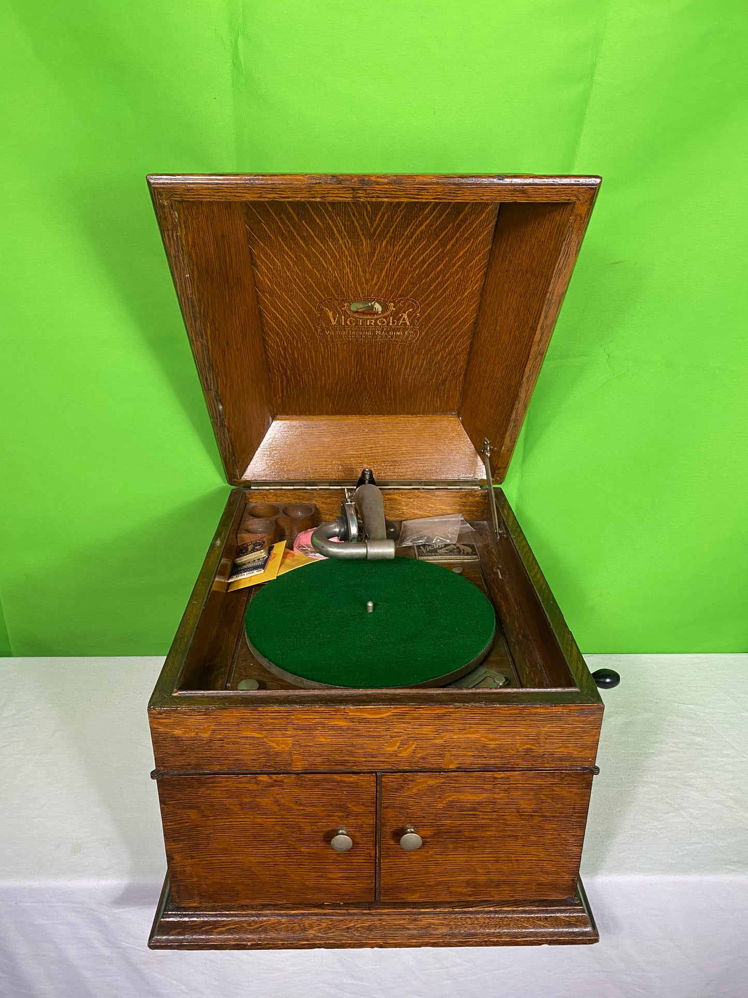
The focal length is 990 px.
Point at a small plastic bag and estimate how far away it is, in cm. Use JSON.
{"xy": [431, 530], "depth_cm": 132.6}
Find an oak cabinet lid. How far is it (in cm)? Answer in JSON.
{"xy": [367, 314], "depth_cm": 122.3}
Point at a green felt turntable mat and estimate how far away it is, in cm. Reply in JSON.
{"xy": [379, 638], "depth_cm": 108.0}
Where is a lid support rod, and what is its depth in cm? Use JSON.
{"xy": [489, 483], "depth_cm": 129.9}
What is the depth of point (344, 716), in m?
0.920
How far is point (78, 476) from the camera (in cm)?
140.0
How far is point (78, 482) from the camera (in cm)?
140.4
